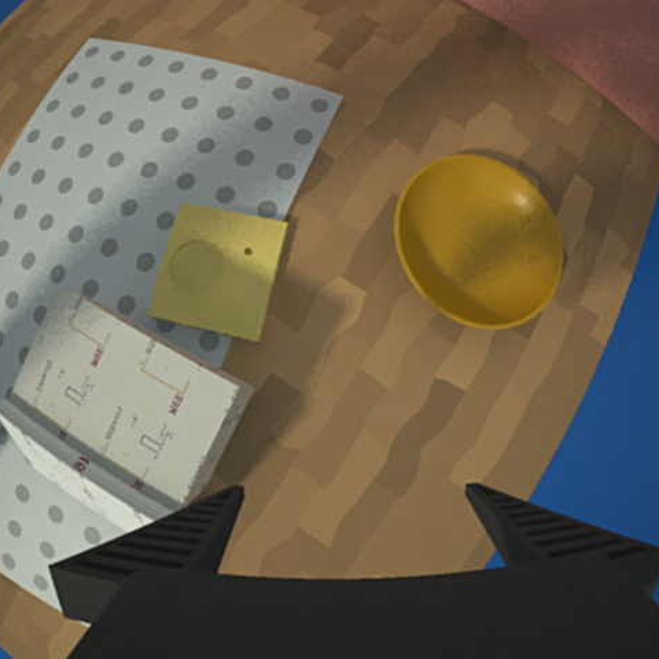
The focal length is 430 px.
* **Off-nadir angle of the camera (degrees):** 9°
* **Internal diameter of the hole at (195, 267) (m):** 0.041 m
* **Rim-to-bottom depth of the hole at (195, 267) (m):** 0.003 m
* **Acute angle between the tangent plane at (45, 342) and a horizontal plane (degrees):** 0°
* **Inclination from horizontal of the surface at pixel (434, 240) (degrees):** 2°
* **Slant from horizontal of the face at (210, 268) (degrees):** 0°
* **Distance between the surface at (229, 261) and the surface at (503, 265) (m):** 0.200 m
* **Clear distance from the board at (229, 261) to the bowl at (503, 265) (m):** 0.074 m
